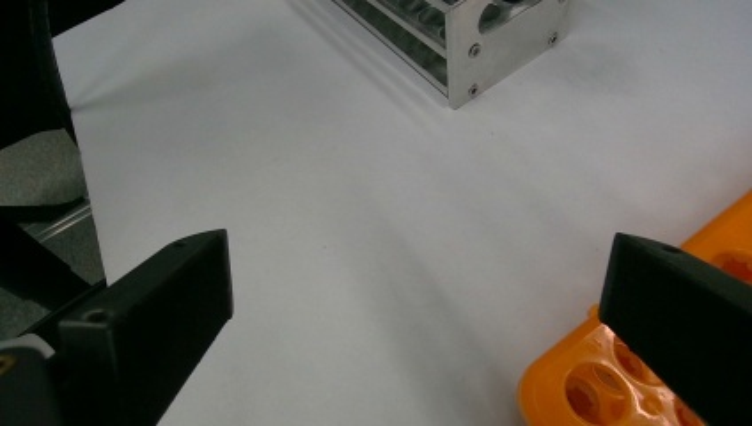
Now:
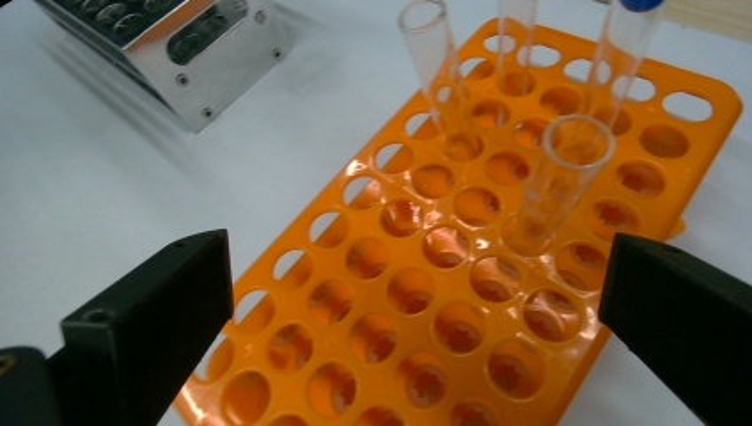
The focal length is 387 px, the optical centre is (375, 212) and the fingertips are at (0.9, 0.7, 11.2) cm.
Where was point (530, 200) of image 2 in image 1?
out of view
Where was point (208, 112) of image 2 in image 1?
[474, 89]
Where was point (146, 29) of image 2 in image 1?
out of view
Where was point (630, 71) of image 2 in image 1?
out of view
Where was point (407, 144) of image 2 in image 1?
out of view
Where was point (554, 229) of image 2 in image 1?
out of view
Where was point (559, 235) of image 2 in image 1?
out of view
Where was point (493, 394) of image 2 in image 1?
out of view
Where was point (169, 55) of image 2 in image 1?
[478, 22]
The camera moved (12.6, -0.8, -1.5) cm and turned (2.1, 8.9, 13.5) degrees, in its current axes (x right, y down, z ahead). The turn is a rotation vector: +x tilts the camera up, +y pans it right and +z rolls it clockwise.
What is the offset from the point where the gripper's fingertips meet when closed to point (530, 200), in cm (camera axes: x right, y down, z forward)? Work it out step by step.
Same point in image 1: out of view, so can't triangulate
Depth by eye: about 11.4 cm
Right of the camera = (x - centre x) * depth / focal length = (530 - 375) * 11.4 / 387 = 4.6 cm
Down from the camera = (y - centre y) * depth / focal length = (200 - 212) * 11.4 / 387 = -0.4 cm
From the fingertips = (right, down, depth) - fingertips = (4.6, -0.4, 11.4) - (0.9, 0.7, 11.2) = (3.7, -1.1, 0.2) cm
Between the fingers? maybe
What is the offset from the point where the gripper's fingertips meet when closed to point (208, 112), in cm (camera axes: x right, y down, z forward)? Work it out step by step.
Same point in image 1: (474, 89)
Lens distortion: small
Without the rotation = (474, 89) rotated by (-2.1, -8.9, -13.5) degrees = (383, 95)
Parallax in x = 383 - 208 = 175 px
Pixels from centre = 383 - 375 = 8 px
Depth = (focal length * move right - pixels from centre * move ahead) / parallax = (387 * 12.6 - 8 * (-1.5)) / 175 = (4876.2 - (-12)) / 175 = 4888.2 / 175 = 27.9 cm
Right of the camera = (x - centre x) * depth / focal length = (208 - 375) * 27.9 / 387 = -12.0 cm
Down from the camera = (y - centre y) * depth / focal length = (112 - 212) * 27.9 / 387 = -7.2 cm
From the fingertips = (right, down, depth) - fingertips = (-12.0, -7.2, 27.9) - (0.9, 0.7, 11.2) = (-12.9, -7.9, 16.7) cm
Between the fingers? no
